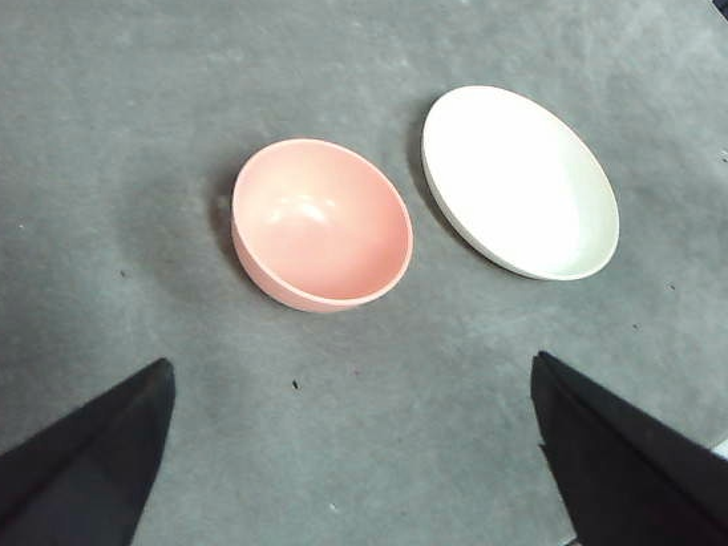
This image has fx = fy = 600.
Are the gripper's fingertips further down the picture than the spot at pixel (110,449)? No.
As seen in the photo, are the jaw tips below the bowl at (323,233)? Yes.
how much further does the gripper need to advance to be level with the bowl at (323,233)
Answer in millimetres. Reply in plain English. Depth-wise, along the approach, the bowl at (323,233) lies in front of the fingers by 298 mm.
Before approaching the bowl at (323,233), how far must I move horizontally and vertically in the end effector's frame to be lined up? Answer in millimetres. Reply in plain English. The alignment correction needed for the bowl at (323,233) in the gripper frame is 24 mm left and 84 mm down.
